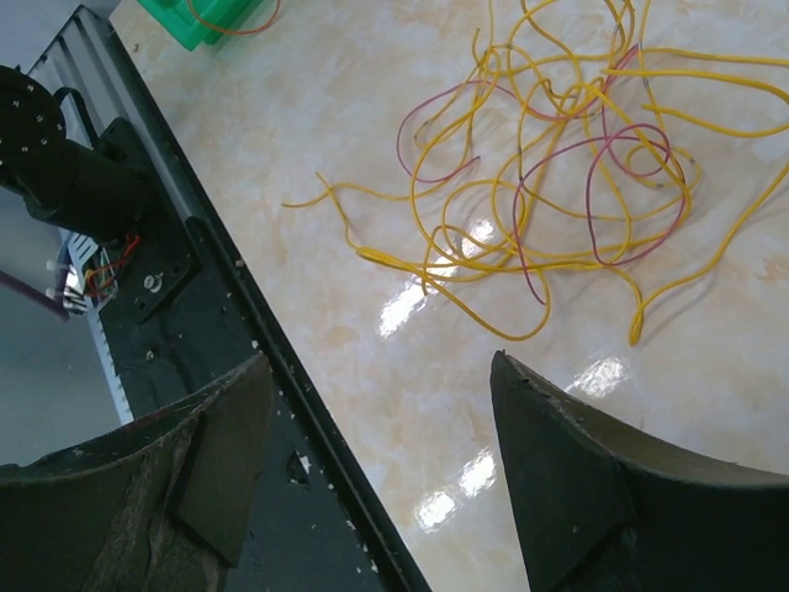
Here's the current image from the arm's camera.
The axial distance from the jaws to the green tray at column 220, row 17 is 32.8 cm.
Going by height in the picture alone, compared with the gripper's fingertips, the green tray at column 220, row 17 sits higher.
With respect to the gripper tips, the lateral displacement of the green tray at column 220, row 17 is 13.1 cm to the left.
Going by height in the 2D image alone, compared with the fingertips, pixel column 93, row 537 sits lower.
